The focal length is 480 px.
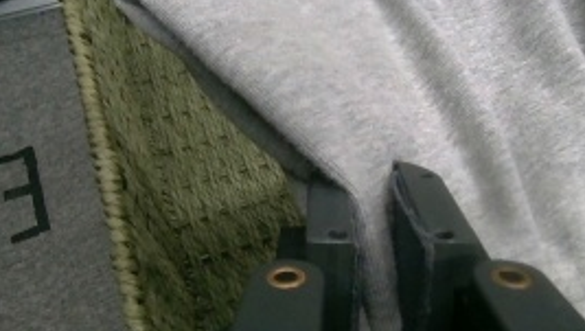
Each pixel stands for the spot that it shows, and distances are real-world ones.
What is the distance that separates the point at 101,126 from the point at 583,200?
14.8cm

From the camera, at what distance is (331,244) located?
78 mm

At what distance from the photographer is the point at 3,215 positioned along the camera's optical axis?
0.954 meters

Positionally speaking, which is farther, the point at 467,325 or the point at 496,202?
the point at 496,202

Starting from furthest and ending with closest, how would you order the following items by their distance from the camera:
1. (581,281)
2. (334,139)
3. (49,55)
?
(49,55), (581,281), (334,139)

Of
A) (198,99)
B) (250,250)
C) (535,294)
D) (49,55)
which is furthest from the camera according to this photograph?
(49,55)

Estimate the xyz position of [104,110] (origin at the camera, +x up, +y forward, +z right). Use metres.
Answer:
(0.019, 0.166, -0.064)

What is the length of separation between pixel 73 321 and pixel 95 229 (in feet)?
0.567

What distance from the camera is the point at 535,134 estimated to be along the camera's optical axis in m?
0.132

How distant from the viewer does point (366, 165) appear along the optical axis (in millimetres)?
94

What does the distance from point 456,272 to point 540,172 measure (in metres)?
0.070

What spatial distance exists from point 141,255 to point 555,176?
0.124 meters

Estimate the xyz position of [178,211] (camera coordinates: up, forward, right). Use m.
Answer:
(-0.025, 0.263, -0.061)

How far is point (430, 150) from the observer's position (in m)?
0.109

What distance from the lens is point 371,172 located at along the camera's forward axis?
95mm

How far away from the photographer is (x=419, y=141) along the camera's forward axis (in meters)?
0.107

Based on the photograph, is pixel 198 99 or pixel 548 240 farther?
pixel 198 99

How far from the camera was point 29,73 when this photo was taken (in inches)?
43.72

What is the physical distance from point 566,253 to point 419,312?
6.3 centimetres

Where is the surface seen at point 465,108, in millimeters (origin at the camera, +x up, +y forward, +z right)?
(15, 121, 45)

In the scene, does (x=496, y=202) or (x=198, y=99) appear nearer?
(x=496, y=202)

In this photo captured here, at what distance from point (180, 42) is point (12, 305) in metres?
0.957

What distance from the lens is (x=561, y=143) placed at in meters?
0.132
